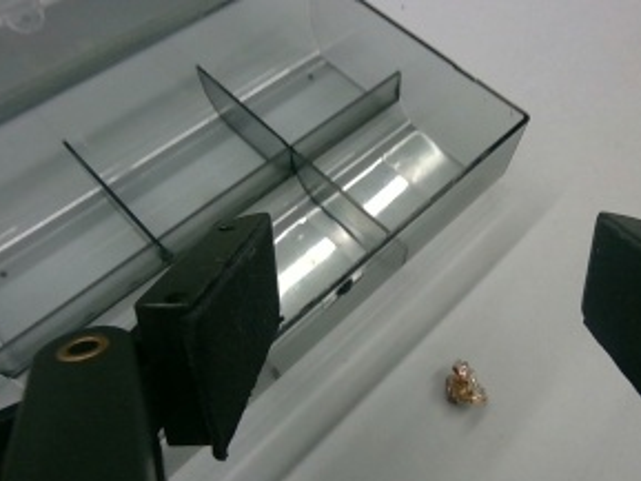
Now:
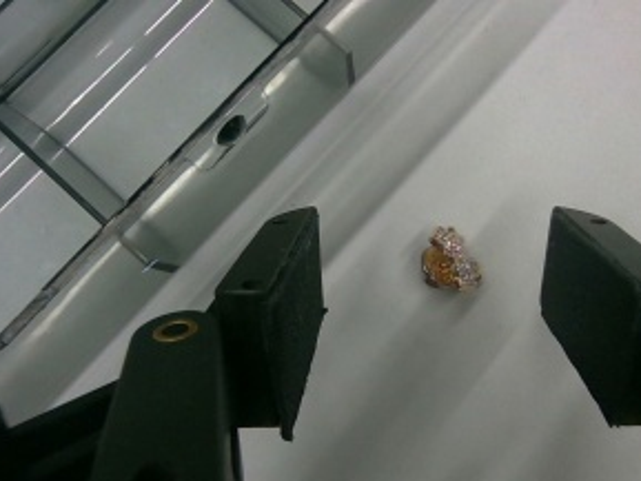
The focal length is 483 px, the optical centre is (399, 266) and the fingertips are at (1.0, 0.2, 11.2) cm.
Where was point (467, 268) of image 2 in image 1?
[478, 390]
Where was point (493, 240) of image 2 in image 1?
[495, 376]
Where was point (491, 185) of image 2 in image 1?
[493, 336]
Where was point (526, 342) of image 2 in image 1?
[522, 451]
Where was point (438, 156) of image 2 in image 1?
[455, 315]
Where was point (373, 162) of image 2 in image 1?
[411, 317]
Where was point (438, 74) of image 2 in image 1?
[456, 262]
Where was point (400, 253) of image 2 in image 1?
[428, 380]
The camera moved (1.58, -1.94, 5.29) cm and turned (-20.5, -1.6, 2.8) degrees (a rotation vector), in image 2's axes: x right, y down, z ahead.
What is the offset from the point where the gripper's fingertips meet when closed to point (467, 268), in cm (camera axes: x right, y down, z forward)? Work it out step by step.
Same point in image 1: (478, 390)
Lens distortion: small
Corrected for the turn = (478, 390) rotated by (20.5, 1.6, -2.8) degrees = (492, 210)
Parallax in y = 210 − 268 = -58 px
Pixels from centre = 210 − 266 = -56 px
Depth = (focal length × move down − pixels from centre × move ahead) ÷ parallax = (483 × (-1.94) − (-56) × 5.29) ÷ (-58) = (-937.02 − (-296.24)) ÷ (-58) = -640.78 ÷ (-58) = 11.0 cm
Right of the camera = (x − centre x) × depth ÷ focal length = (467 − 399) × 11.0 ÷ 483 = 1.5 cm
Down from the camera = (y − centre y) × depth ÷ focal length = (268 − 266) × 11.0 ÷ 483 = 0.0 cm
From the fingertips = (right, down, depth) − fingertips = (1.5, 0.0, 11.0) − (1.0, 0.2, 11.2) = (0.5, -0.2, -0.2) cm
Between the fingers? yes
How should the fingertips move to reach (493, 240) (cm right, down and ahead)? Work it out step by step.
Same point in image 1: (495, 376)
Lens distortion: small
Corrected for the turn = (495, 376) rotated by (20.5, 1.6, -2.8) degrees = (509, 196)
Parallax in y = 196 − 240 = -44 px
Pixels from centre = 196 − 266 = -70 px
Depth = (focal length × move down − pixels from centre × move ahead) ÷ parallax = (483 × (-1.94) − (-70) × 5.29) ÷ (-44) = (-937.02 − (-370.3)) ÷ (-44) = -566.72 ÷ (-44) = 12.9 cm
Right of the camera = (x − centre x) × depth ÷ focal length = (493 − 399) × 12.9 ÷ 483 = 2.5 cm
Down from the camera = (y − centre y) × depth ÷ focal length = (240 − 266) × 12.9 ÷ 483 = -0.7 cm
From the fingertips = (right, down, depth) − fingertips = (2.5, -0.7, 12.9) − (1.0, 0.2, 11.2) = (1.5, -0.9, 1.7) cm
Between the fingers? no
